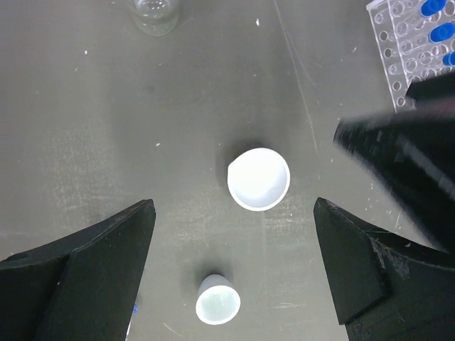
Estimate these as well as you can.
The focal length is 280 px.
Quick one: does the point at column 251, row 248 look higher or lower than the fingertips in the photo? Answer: Lower.
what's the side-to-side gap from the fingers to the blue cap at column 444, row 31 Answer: Right: 0.171 m.
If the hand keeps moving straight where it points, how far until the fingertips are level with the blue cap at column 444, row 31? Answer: 0.151 m.
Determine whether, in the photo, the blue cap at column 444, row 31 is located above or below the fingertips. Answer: Above.
